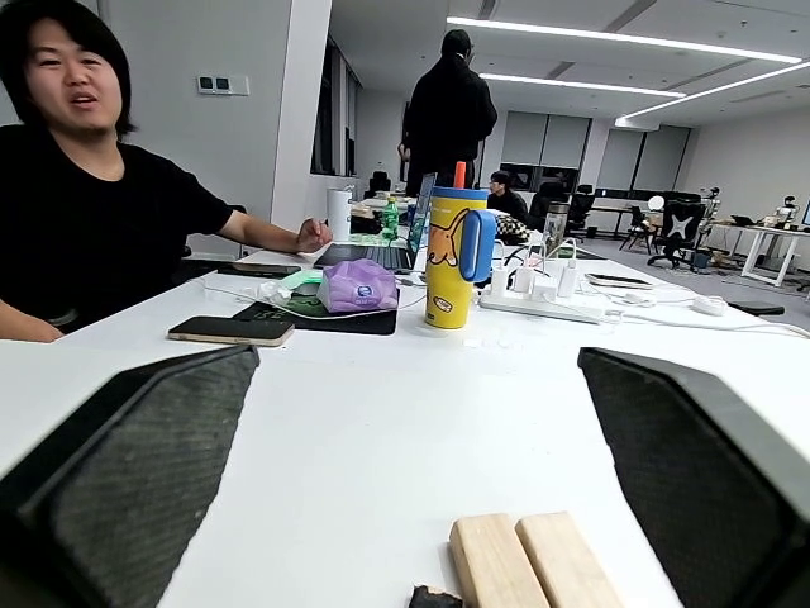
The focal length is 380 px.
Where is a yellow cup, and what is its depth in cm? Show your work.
Position in the image: (451, 203)
Edges: (454, 328), (465, 190)
Size in the image = √((465 − 454)² + (328 − 190)²) = 138 px
Real size ≈ 20.6 cm
Depth = focal length × real size ÷ size in the image = 380 × 20.6 ÷ 138 = 56.7 cm
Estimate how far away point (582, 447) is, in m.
0.339
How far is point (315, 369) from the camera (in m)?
0.443
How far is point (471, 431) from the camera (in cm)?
35.1
